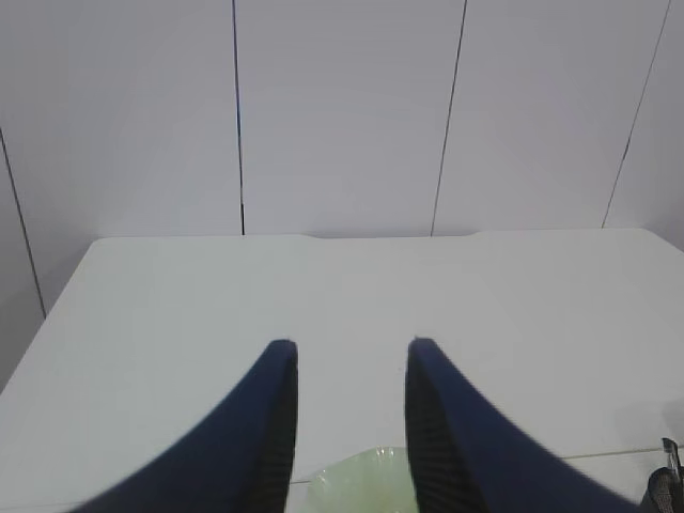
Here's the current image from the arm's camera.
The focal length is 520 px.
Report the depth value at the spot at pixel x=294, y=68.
Depth: 0.850 meters.
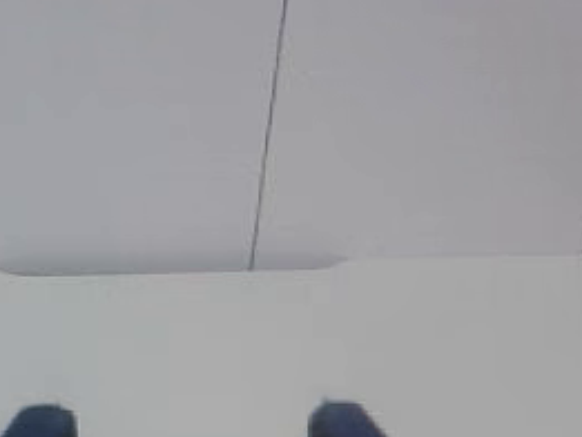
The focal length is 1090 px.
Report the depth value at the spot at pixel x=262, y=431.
Depth: 0.871 meters.
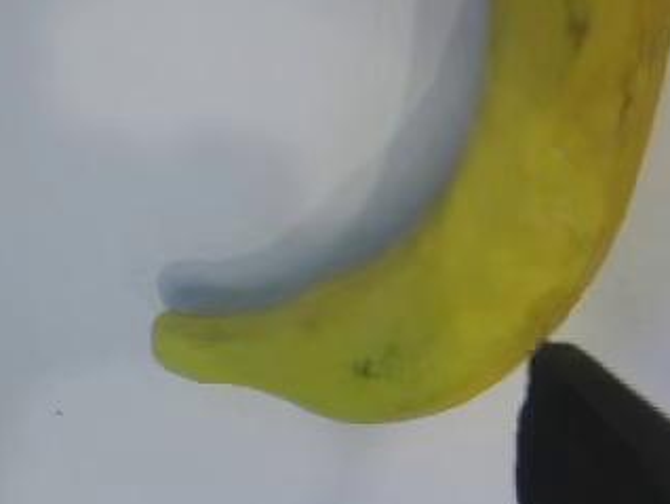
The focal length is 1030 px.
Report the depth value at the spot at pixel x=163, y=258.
Depth: 0.252 meters.
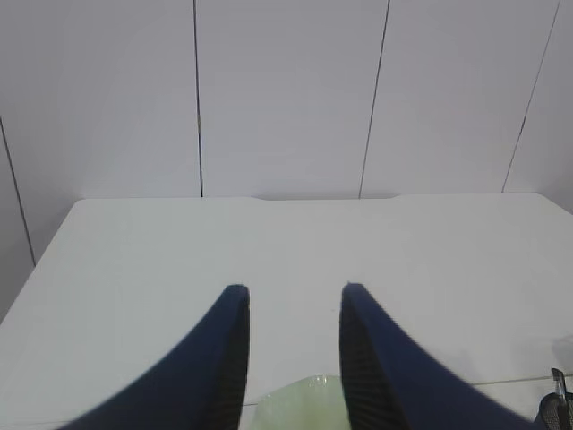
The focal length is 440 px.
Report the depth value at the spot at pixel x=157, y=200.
Depth: 0.977 meters.
